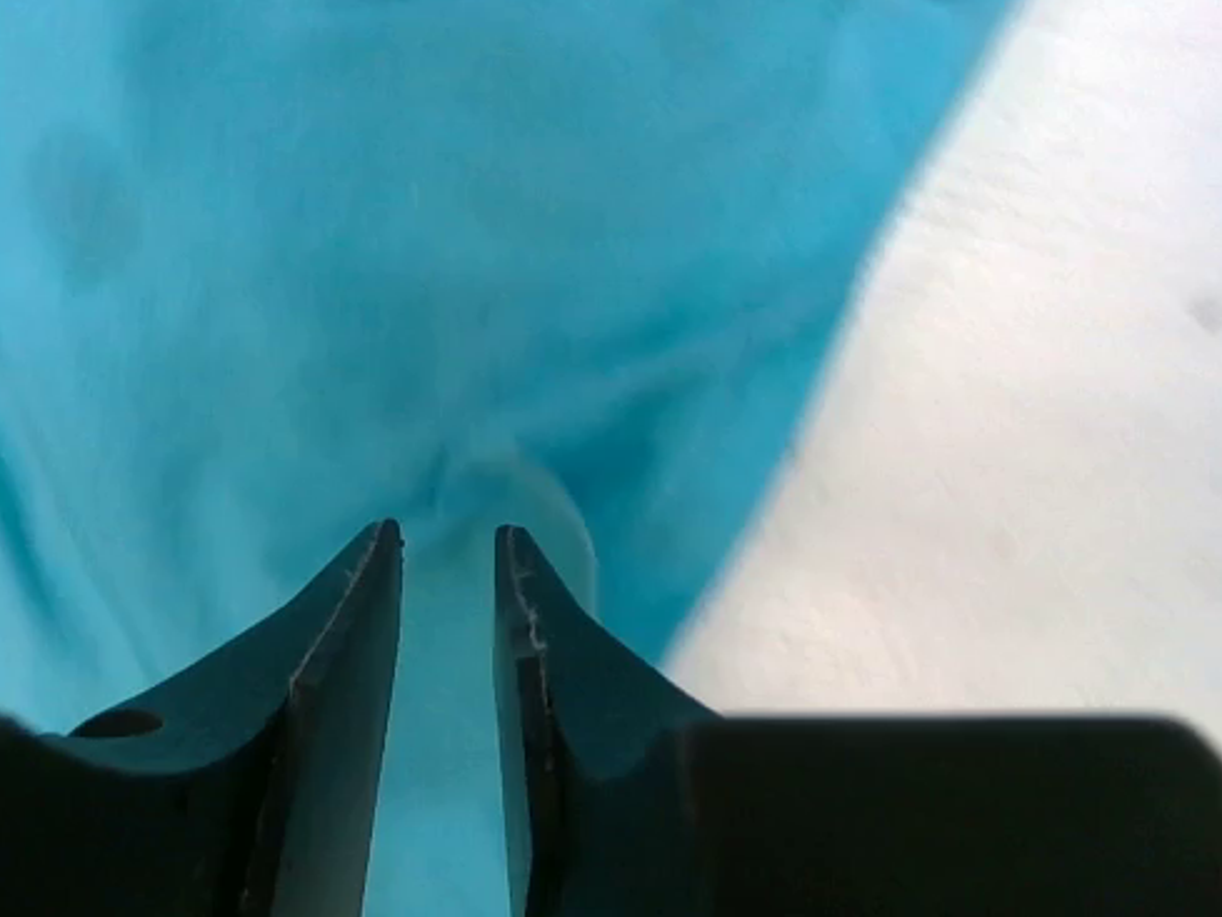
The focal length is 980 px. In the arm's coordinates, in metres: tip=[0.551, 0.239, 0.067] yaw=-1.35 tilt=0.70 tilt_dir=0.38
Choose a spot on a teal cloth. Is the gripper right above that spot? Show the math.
Teal cloth: pixel (198, 201)
Going straight down, the gripper lands at: (476, 495)
Offset right in the picture ≈ -0.052 m
Offset up in the picture ≈ 0.054 m
Picture right, in the arm's axes = (cos(yaw), sin(yaw)) = (cos(-1.35), sin(-1.35)) = (0.219, -0.976)
Picture up, in the arm's axes = (-sin(yaw), cos(yaw)) = (0.976, 0.219)
Move = offset right × picture right + offset up × picture up = -0.052 × (0.219, -0.976) + 0.054 × (0.976, 0.219) = (0.041, 0.063) m
New position = tip + move = (0.551, 0.239) + (0.041, 0.063) = (0.592, 0.302) m
Length of the move = √(0.041² + 0.063²) = 0.075 m
Lined up (within 0.02 m)? 0.075 ≥ 0.02, so no
